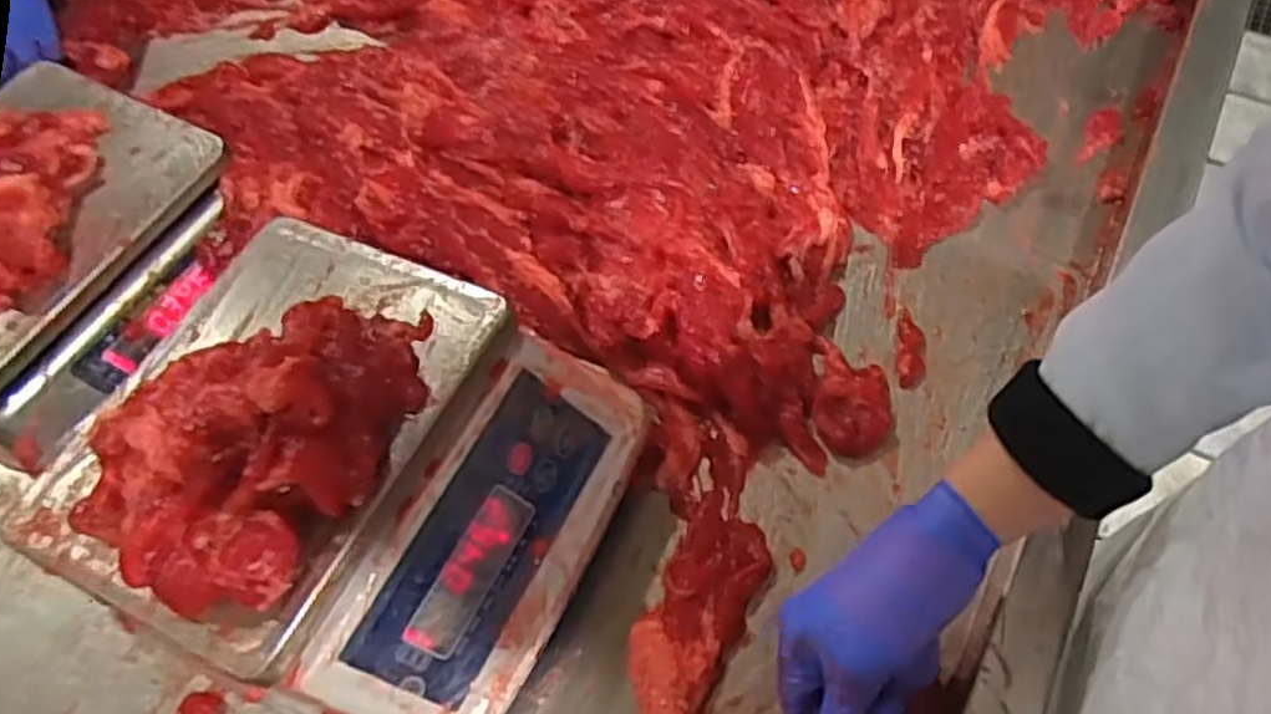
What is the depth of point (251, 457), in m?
0.395
